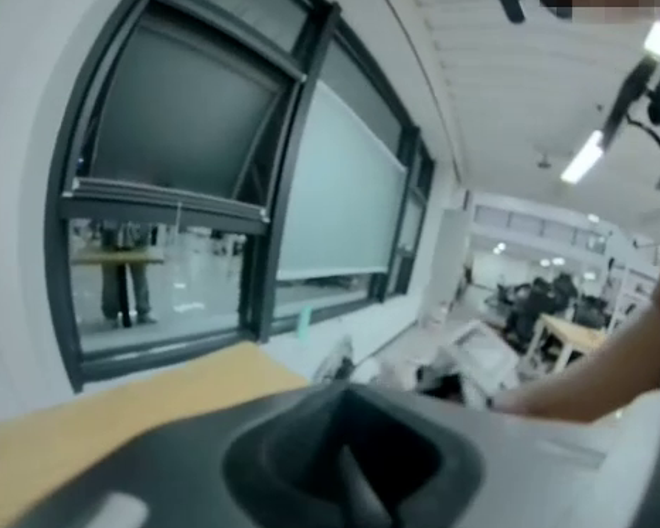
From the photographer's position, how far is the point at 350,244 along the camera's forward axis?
1.738 meters

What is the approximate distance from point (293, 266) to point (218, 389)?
39.46 inches

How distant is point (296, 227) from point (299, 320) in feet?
1.893

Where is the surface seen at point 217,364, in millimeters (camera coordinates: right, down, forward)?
(-265, 229, 439)

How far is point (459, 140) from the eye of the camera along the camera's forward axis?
222.5 cm

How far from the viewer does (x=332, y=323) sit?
1.637 meters

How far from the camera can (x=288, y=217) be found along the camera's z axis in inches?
48.47

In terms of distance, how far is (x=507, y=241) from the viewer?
429.9 centimetres

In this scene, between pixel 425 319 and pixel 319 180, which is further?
pixel 425 319

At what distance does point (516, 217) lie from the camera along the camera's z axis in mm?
4181

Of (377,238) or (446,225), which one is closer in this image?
(377,238)

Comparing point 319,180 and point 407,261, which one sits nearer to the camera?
point 319,180

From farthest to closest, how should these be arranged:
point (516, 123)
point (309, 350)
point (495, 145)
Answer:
point (495, 145)
point (516, 123)
point (309, 350)

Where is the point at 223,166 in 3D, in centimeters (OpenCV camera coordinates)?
(-54.8, -50.0, 99.6)

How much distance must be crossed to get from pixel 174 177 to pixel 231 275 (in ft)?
1.971

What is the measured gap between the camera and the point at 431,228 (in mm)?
2677

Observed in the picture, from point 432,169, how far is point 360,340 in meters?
2.574

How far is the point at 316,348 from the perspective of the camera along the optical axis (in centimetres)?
124.2

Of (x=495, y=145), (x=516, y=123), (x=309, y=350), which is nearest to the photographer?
(x=309, y=350)

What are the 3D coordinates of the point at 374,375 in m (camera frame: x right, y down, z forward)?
(0.253, 0.650, 1.123)

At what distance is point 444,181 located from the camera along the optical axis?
103.49 inches

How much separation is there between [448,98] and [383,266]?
1913 millimetres

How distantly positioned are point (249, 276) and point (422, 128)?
2426mm
